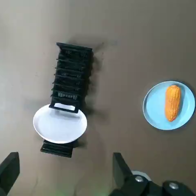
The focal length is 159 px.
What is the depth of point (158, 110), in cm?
60.6
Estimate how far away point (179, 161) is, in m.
0.638
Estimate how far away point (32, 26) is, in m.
0.595
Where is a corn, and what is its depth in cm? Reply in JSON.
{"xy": [172, 101], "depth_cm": 56.4}
